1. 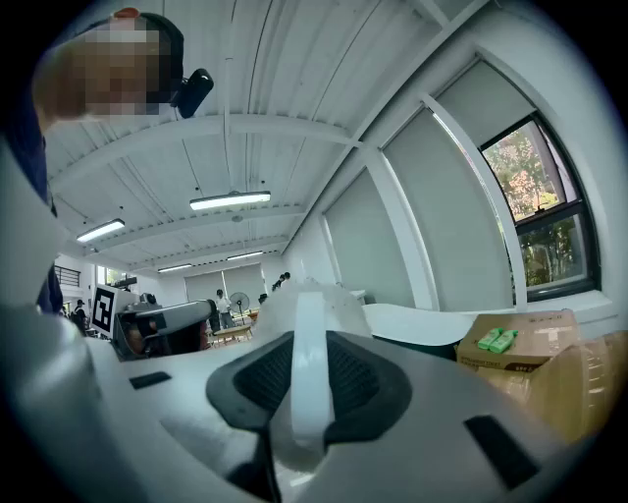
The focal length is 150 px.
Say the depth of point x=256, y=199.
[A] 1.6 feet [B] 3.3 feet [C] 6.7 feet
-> [C] 6.7 feet
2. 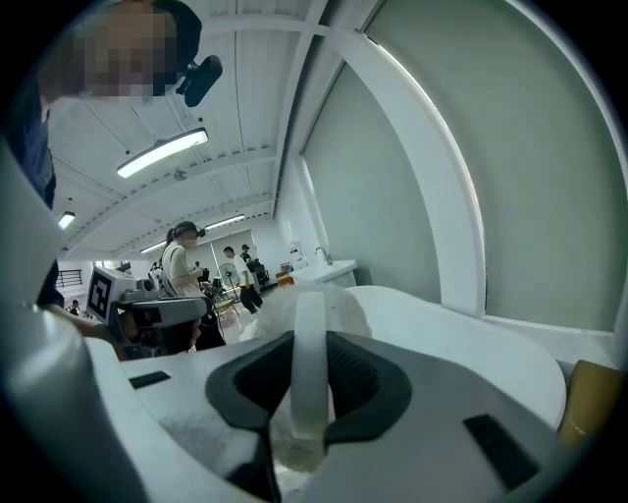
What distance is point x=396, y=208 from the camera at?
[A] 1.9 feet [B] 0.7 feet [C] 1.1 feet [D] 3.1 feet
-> [D] 3.1 feet
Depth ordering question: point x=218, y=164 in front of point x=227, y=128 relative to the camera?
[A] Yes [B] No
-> [B] No
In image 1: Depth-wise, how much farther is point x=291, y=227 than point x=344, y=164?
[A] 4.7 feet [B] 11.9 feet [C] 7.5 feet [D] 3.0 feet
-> [C] 7.5 feet
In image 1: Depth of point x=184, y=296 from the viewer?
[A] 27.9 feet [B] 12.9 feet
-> [B] 12.9 feet
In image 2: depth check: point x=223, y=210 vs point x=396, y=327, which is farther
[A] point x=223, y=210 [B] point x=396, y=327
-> [A] point x=223, y=210
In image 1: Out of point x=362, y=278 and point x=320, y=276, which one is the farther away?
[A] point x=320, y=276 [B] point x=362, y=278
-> [A] point x=320, y=276
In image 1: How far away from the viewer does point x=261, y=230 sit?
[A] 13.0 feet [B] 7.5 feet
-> [A] 13.0 feet
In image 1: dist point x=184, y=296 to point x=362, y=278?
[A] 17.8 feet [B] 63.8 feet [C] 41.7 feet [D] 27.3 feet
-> [A] 17.8 feet
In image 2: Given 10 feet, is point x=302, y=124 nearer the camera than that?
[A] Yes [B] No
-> [A] Yes
